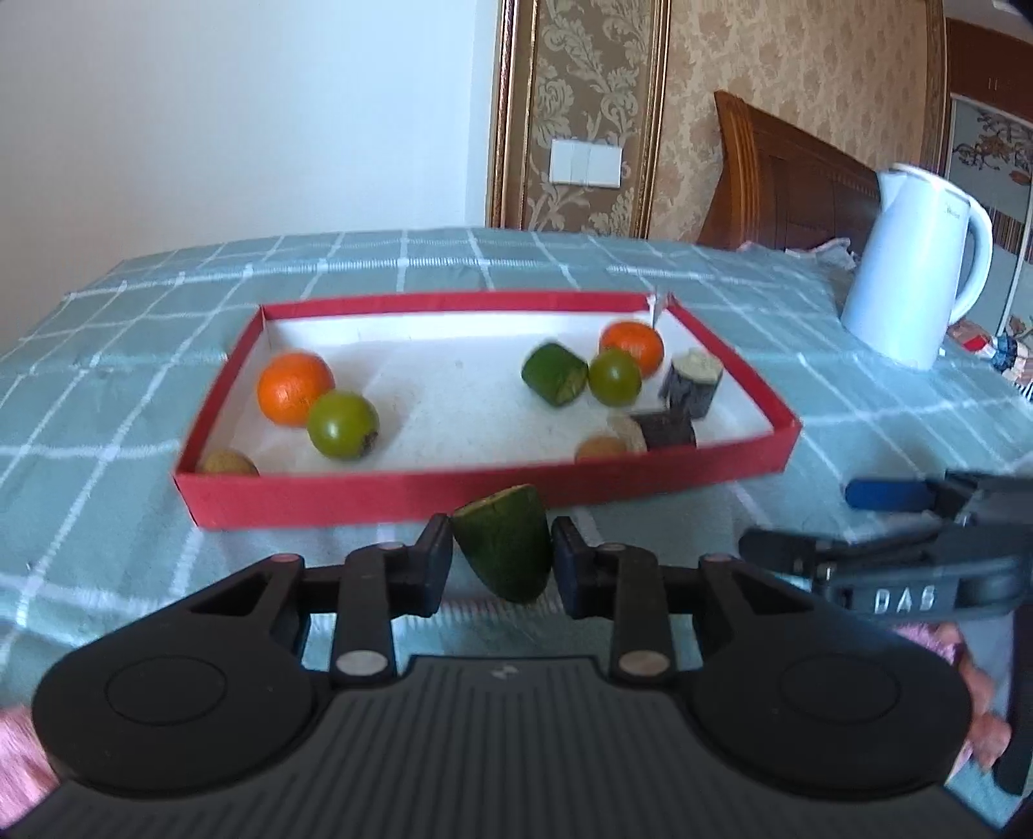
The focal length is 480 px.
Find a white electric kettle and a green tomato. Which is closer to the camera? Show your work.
White electric kettle: pixel (905, 298), depth ≈ 39.7 cm
Green tomato: pixel (342, 421), depth ≈ 21.4 cm
Comparison: 21.4 < 39.7
Closer: green tomato
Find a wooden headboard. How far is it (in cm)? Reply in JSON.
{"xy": [787, 190], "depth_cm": 109.1}
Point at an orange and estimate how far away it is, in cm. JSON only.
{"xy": [296, 380], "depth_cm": 23.0}
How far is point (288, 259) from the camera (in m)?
0.52
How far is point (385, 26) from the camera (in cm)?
64.6
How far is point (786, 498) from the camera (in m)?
0.23
